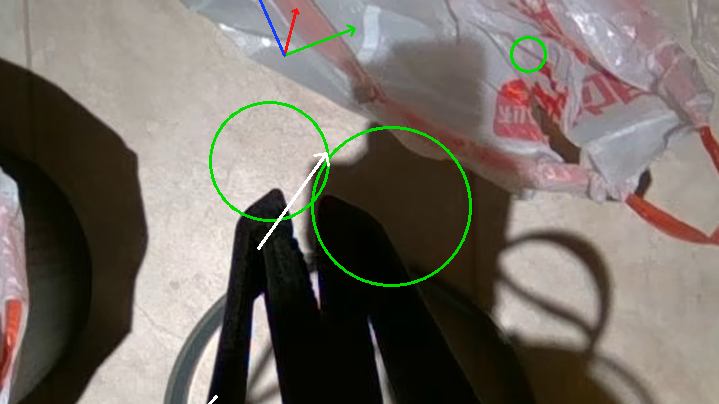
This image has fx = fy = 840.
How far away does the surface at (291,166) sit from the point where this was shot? It's roughly 57.4 cm from the lens.
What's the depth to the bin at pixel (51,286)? Maybe 52.7 cm.
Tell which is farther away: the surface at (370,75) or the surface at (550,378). The surface at (550,378) is deeper.
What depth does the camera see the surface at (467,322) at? Its depth is about 57.3 cm.
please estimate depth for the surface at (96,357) About 57.0 cm from the camera.
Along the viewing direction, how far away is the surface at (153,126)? Roughly 57.1 cm from the viewpoint.
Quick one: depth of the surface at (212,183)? 57.2 cm.
